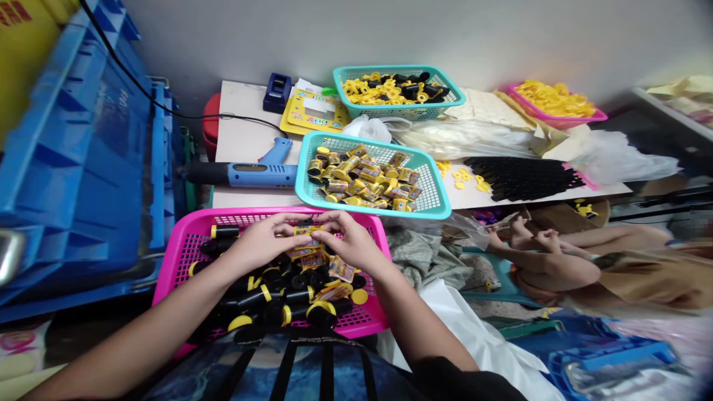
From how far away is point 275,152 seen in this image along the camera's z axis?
437 millimetres

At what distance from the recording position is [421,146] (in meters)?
0.638

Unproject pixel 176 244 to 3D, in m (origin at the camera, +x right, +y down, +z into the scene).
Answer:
(-0.274, 0.088, 0.264)

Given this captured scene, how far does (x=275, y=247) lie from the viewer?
0.245m

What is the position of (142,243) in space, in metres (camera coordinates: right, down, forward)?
(-0.376, 0.100, 0.296)

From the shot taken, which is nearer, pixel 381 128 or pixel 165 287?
pixel 165 287

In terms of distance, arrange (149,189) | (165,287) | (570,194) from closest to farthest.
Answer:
(165,287) → (149,189) → (570,194)

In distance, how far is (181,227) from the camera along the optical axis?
0.273 metres

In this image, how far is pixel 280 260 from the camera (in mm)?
369

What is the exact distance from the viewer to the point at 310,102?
1.835 feet

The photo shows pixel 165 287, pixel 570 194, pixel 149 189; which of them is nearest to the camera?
pixel 165 287

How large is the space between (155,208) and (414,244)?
695 mm

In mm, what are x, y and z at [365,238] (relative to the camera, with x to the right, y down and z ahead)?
(10, 68, 272)

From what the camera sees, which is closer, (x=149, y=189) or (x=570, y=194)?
(x=149, y=189)

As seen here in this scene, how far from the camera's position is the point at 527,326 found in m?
0.844

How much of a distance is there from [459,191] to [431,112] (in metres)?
0.336

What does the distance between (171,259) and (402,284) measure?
33.1 centimetres

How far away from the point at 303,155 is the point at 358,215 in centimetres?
20.4

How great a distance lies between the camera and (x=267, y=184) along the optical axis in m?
0.387

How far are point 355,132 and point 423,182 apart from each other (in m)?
0.253

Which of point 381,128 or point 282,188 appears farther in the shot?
point 381,128

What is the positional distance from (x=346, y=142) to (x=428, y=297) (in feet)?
2.021

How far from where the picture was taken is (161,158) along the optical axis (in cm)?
36.6
